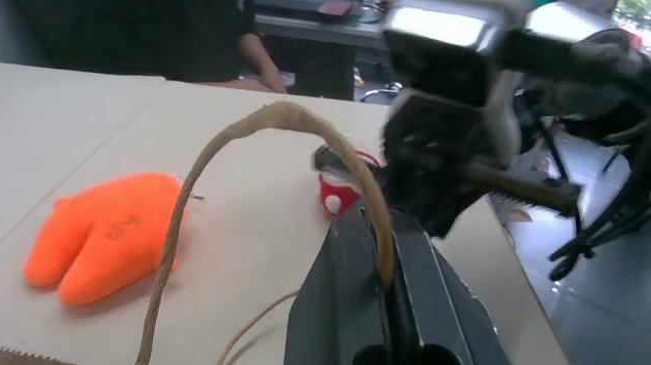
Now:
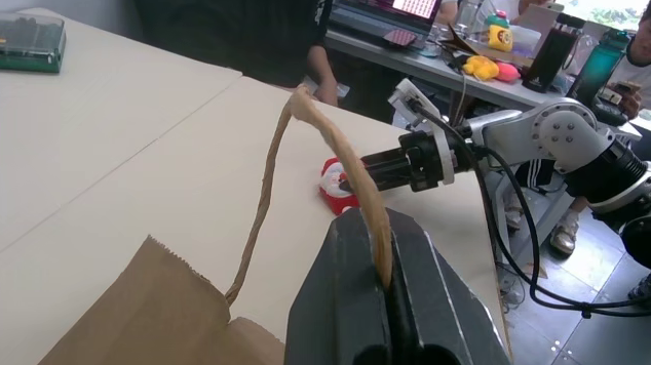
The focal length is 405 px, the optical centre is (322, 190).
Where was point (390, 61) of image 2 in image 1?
[330, 34]
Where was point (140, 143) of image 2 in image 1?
[55, 183]
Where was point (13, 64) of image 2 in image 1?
out of view
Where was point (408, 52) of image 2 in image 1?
[346, 22]
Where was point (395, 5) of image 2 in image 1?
out of view
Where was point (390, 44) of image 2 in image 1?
[326, 17]
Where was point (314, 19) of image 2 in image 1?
[237, 6]
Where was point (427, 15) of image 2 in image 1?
out of view
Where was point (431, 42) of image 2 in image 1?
[368, 7]
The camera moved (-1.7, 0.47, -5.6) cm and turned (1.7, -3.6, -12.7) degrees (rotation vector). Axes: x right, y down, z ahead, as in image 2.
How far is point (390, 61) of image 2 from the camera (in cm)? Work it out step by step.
In image 1: (330, 34)
Lens distortion: small
Without the rotation = (330, 34) rotated by (-1.7, 3.6, 12.7) degrees = (388, 55)
Shift in y = 55 - 61 = -6 px, too small to triangulate
Depth ~ 101.0 cm
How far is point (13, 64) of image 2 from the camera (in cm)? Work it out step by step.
In image 1: out of view, so can't triangulate
Depth ~ 49.7 cm
